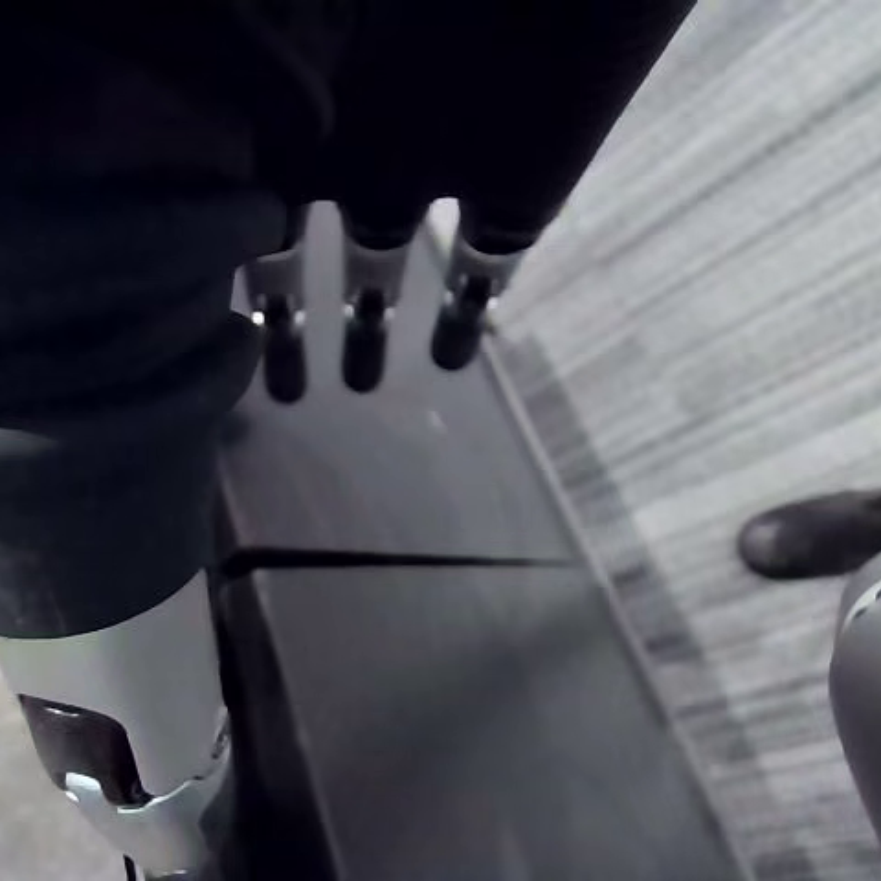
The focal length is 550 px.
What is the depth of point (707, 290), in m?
0.548
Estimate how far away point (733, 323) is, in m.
0.533
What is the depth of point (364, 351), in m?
0.141
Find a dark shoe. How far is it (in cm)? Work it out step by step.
Position in the image: (821, 536)
Endpoints: (818, 498), (825, 575)
Apparent size = √((825 − 818)² + (575 − 498)²) = 77 px
True size ≈ 6.6 cm
Depth = focal length × true size ÷ apparent size = 550 × 6.6 ÷ 77 = 47.1 cm
